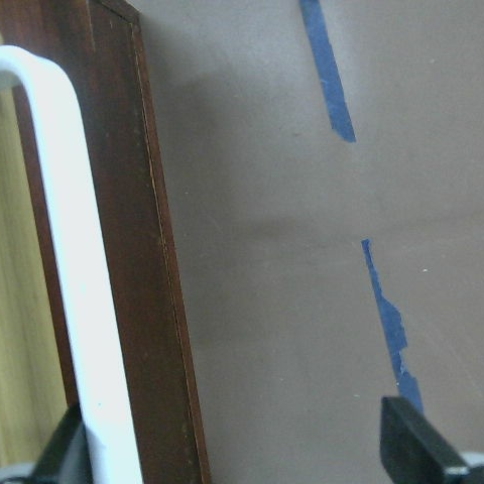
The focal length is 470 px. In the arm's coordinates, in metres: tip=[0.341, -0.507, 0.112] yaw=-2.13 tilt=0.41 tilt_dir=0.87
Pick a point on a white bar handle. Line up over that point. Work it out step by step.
White bar handle: pixel (0, 68)
Where the gripper would land: (302, 336)
Error right in the picture ≈ -0.058 m
Error up in the picture ≈ 0.113 m
Picture right, in the arm's axes = (cos(yaw), sin(yaw)) = (cos(-2.13), sin(-2.13)) = (-0.531, -0.848)
Picture up, in the arm's axes = (-sin(yaw), cos(yaw)) = (0.848, -0.531)
Move = error right × picture right + error up × picture up = -0.058 × (-0.531, -0.848) + 0.113 × (0.848, -0.531) = (0.127, -0.011) m
New position = tip + move = (0.341, -0.507) + (0.127, -0.011) = (0.468, -0.518) m
Distance to move = √(0.127² + (-0.011)²) = 0.127 m
Already lined up (within 0.02 m)? 0.127 ≥ 0.02, so no
